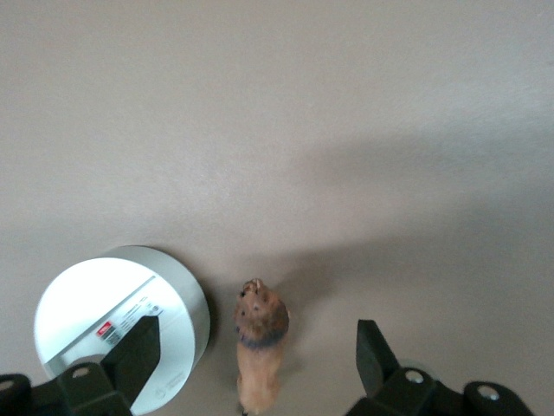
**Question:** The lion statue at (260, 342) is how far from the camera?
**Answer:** Around 0.190 meters

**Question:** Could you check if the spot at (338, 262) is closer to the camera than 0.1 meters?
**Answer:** No

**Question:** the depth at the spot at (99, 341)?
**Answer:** Around 0.246 meters

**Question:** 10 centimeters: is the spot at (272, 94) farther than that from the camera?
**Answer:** Yes

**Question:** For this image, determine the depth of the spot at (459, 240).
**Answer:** Around 0.241 meters

